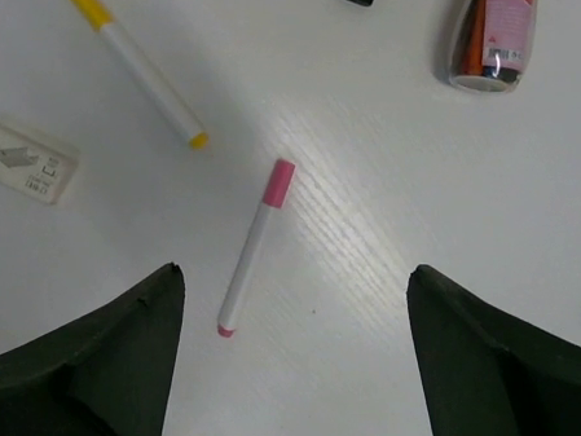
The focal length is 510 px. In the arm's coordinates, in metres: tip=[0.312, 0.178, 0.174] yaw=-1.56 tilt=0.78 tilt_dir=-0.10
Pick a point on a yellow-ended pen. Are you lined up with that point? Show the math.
Yellow-ended pen: at (176, 111)
Spot straight below the gripper: (266, 212)
Gap right in the image ≈ -0.056 m
Gap up in the image ≈ 0.065 m
Image right, in the arm's axes = (cos(yaw), sin(yaw)) = (cos(-1.56), sin(-1.56)) = (0.011, -1.000)
Image up, in the arm's axes = (-sin(yaw), cos(yaw)) = (1.000, 0.011)
Move = gap right × image right + gap up × image up = -0.056 × (0.011, -1.000) + 0.065 × (1.000, 0.011) = (0.064, 0.057) m
Goal = tip + move = (0.312, 0.178) + (0.064, 0.057) = (0.376, 0.235) m
Distance to move = √(0.064² + 0.057²) = 0.086 m
Lined up (within 0.02 m)? 0.086 ≥ 0.02, so no
